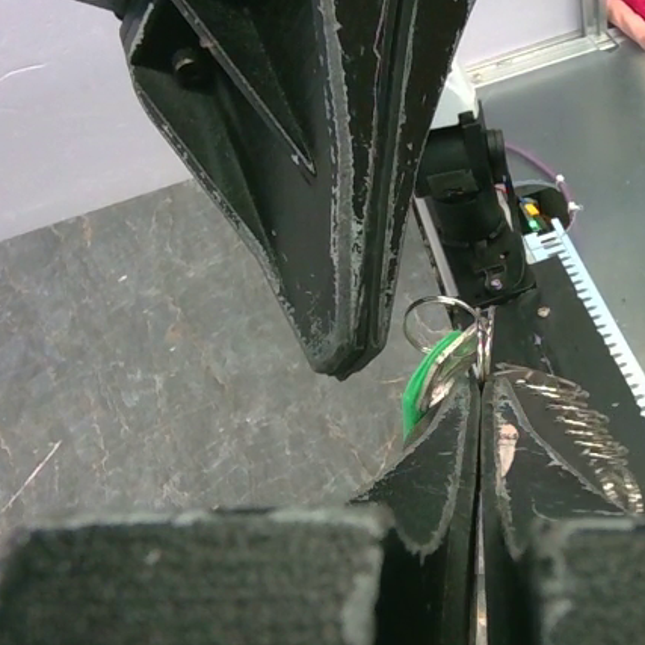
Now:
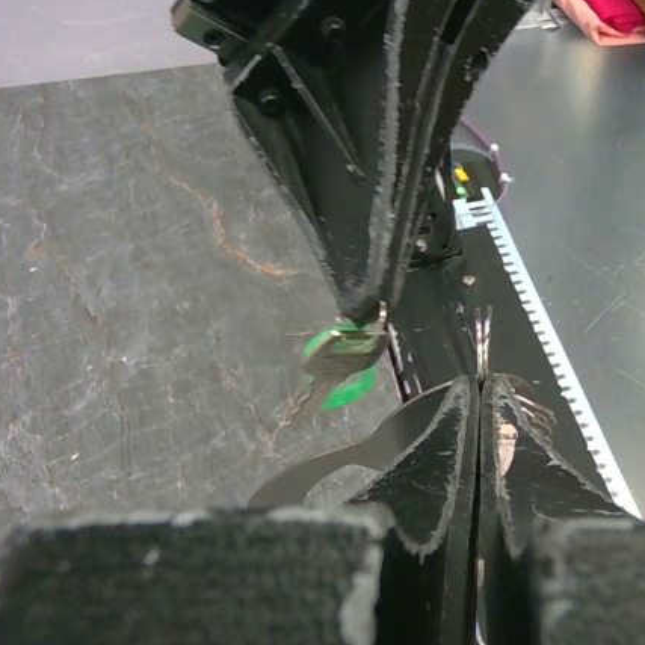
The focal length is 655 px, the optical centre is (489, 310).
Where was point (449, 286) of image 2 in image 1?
[526, 320]
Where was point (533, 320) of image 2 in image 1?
[609, 344]
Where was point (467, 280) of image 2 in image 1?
[542, 312]
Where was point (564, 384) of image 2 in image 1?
[643, 404]
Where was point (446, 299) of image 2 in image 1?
[524, 333]
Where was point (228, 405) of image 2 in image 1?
[336, 453]
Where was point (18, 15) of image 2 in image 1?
[145, 133]
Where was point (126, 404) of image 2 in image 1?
[252, 459]
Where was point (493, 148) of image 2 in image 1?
[558, 179]
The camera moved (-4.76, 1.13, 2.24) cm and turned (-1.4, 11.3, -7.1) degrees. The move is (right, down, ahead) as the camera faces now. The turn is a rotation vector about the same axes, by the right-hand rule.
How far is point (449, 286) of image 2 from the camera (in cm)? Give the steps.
Match in image 1: (526, 320)
Lens distortion: small
With the camera's turn undone = (526, 320) rotated by (1.4, -11.3, 7.1) degrees = (396, 300)
Parallax in x = 396 - 449 = -53 px
Pixels from centre = 396 - 489 = -93 px
Depth = (focal length * move right - pixels from centre * move ahead) / parallax = (655 * (-4.76) - (-93) * 2.24) / (-53) = (-3117.8 - (-208.32)) / (-53) = -2909.48 / (-53) = 54.9 cm
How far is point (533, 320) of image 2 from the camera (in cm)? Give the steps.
Match in image 1: (609, 344)
Lens distortion: small
With the camera's turn undone = (609, 344) rotated by (1.4, -11.3, 7.1) degrees = (475, 334)
Parallax in x = 475 - 533 = -58 px
Pixels from centre = 475 - 489 = -14 px
Depth = (focal length * move right - pixels from centre * move ahead) / parallax = (655 * (-4.76) - (-14) * 2.24) / (-58) = (-3117.8 - (-31.36)) / (-58) = -3086.44 / (-58) = 53.2 cm
